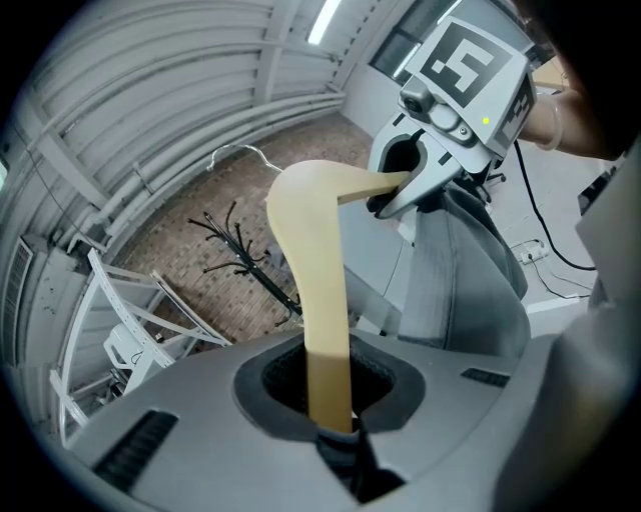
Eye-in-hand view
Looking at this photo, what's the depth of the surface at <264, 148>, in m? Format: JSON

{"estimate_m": 1.543}

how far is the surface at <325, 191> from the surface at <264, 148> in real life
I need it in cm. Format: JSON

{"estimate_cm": 201.8}

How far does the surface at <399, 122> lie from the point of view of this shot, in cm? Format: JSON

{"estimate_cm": 11.0}

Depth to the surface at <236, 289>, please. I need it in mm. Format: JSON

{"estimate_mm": 1078}

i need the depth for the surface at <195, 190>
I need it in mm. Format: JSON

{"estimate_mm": 1120}

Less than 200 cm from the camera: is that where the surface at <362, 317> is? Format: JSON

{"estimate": true}

